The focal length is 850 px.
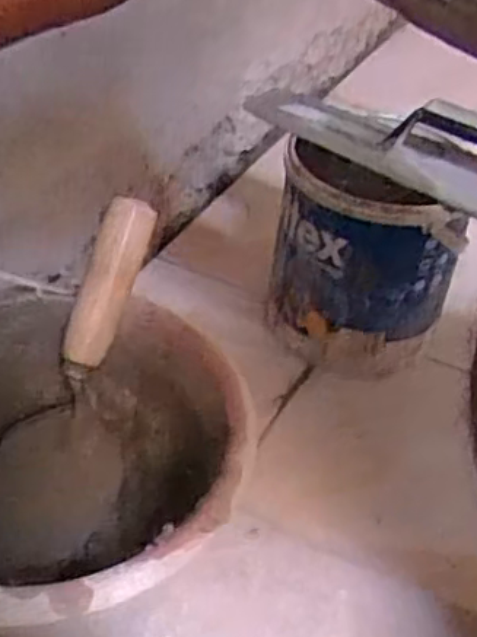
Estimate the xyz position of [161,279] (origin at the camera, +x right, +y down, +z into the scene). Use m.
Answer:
(-0.083, -0.042, 0.914)

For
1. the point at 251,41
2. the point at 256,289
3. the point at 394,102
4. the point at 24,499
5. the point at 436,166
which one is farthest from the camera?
the point at 394,102

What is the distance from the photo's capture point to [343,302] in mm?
789

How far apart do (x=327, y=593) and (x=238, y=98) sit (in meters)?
0.659

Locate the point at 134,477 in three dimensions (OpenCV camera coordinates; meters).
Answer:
(-0.073, 0.112, 0.601)

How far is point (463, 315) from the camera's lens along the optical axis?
3.011 ft

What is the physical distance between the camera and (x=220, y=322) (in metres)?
0.869

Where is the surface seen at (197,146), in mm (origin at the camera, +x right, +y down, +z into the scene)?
(-49, -205, 1020)

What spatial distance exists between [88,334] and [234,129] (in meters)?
0.617

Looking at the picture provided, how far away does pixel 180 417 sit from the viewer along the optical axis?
614 millimetres

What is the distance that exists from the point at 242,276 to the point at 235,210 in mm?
146

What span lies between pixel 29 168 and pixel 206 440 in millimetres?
299

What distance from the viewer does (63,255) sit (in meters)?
0.794

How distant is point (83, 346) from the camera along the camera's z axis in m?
0.569

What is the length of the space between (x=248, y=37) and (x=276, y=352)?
43.6 centimetres

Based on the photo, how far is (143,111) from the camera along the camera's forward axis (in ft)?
2.789

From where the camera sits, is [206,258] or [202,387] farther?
[206,258]

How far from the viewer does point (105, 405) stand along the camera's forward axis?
0.614 meters

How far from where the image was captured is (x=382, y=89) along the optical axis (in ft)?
4.638

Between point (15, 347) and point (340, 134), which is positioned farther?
point (340, 134)

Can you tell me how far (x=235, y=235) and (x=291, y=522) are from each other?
457 millimetres

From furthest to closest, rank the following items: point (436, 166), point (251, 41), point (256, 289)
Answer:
point (251, 41) > point (256, 289) > point (436, 166)

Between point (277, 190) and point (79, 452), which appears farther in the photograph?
point (277, 190)
